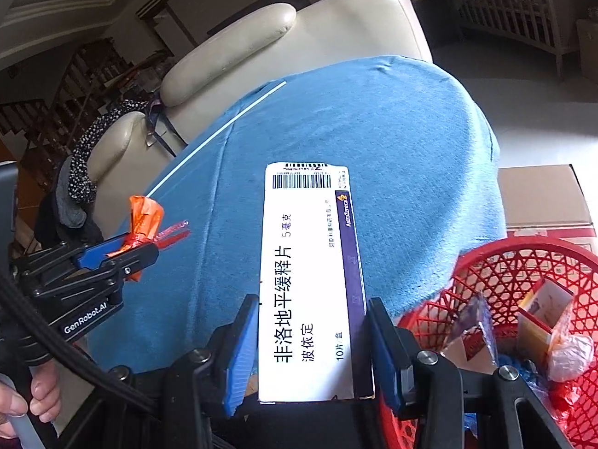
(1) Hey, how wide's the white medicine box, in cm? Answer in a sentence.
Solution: I'd estimate 4.4 centimeters.
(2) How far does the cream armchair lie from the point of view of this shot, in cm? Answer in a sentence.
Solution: I'd estimate 71.2 centimeters.
